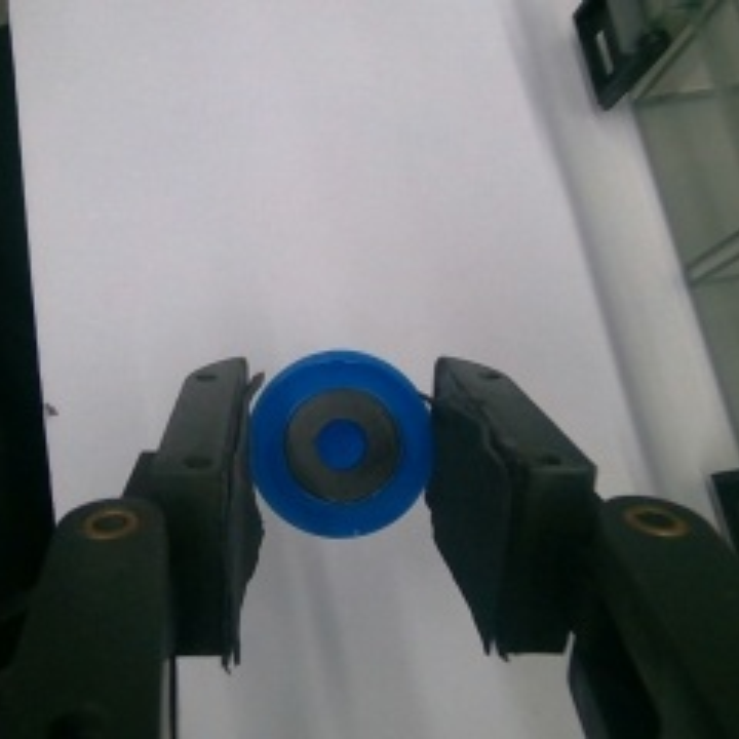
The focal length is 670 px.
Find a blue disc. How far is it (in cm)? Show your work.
Position in the image: (371, 444)
Endpoints: (340, 352), (340, 537)
Apparent span = 537 - 352 = 185 px
True span ~ 2.4 cm
Depth = focal length * true span / apparent span = 670 * 2.4 / 185 = 8.7 cm
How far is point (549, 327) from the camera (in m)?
0.157
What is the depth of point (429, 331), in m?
0.157
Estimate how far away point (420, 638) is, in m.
0.142
